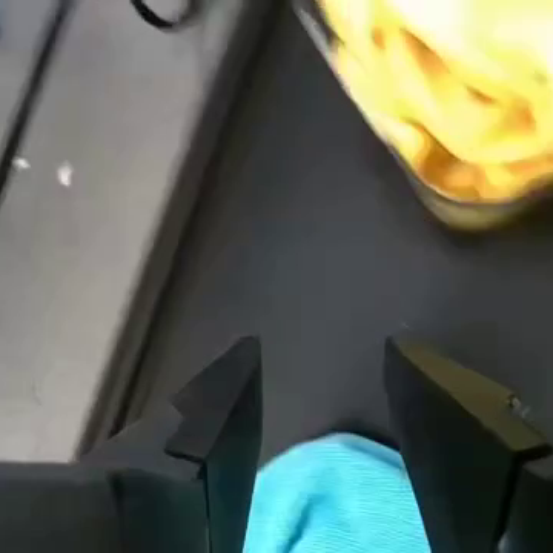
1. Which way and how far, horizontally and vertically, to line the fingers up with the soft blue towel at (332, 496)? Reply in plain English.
I'd say 17 mm right and 145 mm down.
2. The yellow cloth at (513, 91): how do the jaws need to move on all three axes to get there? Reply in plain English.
79 mm right, 59 mm up and 107 mm forward to get there.
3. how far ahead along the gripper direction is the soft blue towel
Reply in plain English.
Still 115 mm.
